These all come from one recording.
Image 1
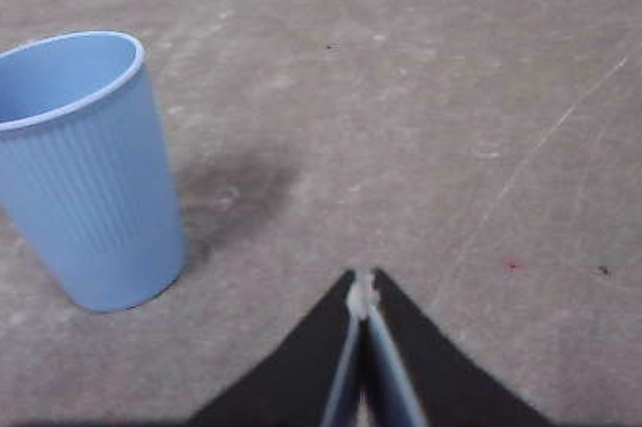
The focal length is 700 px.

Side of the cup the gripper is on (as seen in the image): right
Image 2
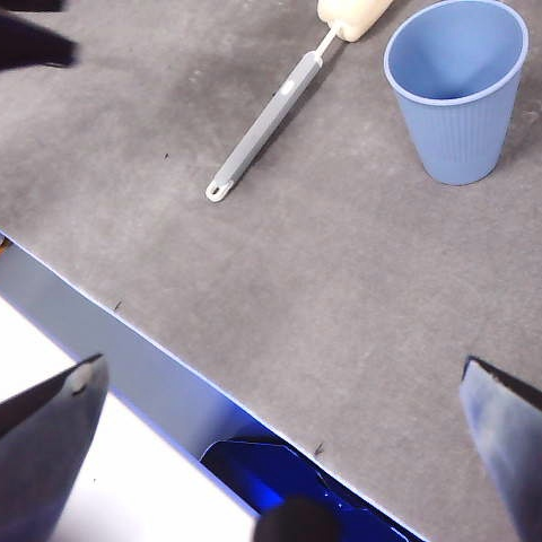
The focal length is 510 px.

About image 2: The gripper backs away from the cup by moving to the left.
